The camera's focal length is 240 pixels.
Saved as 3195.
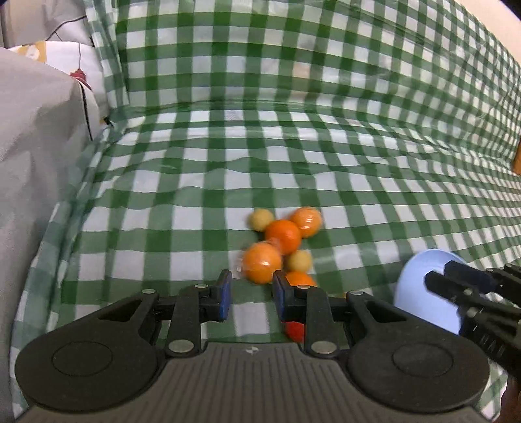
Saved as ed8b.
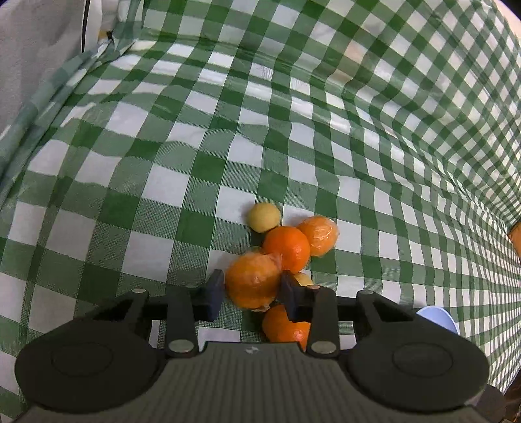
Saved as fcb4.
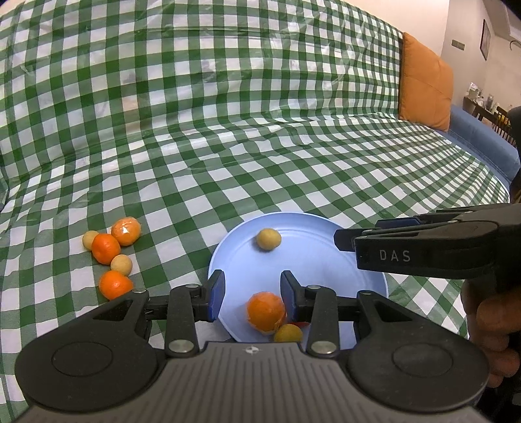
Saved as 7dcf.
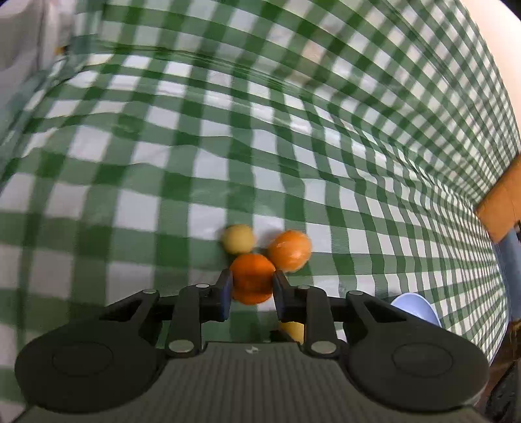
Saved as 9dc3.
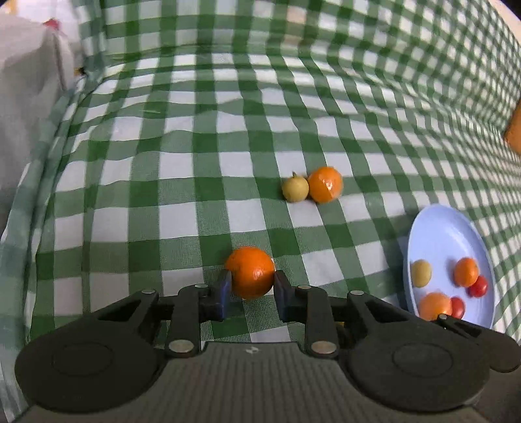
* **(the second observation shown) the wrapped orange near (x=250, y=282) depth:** 0.141 meters
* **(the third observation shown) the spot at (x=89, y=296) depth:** 0.218 meters
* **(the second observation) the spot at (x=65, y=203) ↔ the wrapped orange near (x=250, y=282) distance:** 0.149 meters
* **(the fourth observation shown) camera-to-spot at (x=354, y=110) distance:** 0.412 meters
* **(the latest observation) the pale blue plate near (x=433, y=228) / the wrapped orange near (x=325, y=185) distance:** 0.166 meters
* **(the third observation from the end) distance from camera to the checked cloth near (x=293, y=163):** 0.450 meters
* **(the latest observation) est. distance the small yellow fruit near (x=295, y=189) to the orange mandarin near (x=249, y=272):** 0.111 meters
